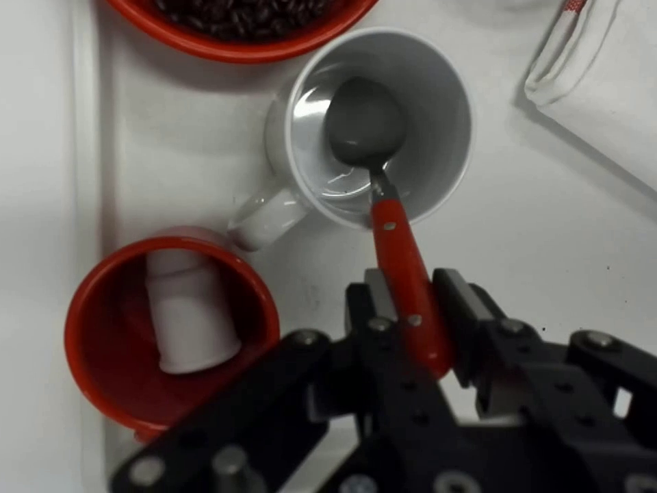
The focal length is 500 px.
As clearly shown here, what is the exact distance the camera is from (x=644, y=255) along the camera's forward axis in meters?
0.358

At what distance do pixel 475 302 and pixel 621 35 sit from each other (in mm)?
234

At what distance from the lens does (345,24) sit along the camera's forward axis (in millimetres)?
252

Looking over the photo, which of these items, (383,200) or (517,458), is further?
(383,200)

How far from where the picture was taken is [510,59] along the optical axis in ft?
1.007

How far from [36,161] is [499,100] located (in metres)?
0.271

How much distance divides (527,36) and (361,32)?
6.02 inches

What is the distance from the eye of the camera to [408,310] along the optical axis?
155mm

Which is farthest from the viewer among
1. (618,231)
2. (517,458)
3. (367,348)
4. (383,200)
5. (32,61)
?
(618,231)

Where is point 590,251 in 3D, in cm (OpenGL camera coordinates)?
(18.0, -0.4, -34.9)

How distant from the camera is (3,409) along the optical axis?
0.962ft

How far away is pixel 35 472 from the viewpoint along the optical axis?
30.3 cm

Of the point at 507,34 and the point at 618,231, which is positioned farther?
the point at 618,231

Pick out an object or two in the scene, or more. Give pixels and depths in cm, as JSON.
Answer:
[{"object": "white mug", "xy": [462, 164], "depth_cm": 21.9}, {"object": "spoon", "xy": [365, 124], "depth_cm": 25.8}]

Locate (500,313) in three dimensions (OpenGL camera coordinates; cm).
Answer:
(4.7, -1.8, -13.7)

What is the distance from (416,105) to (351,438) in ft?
0.728

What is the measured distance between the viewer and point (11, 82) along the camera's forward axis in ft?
0.860

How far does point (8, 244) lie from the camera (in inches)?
10.91
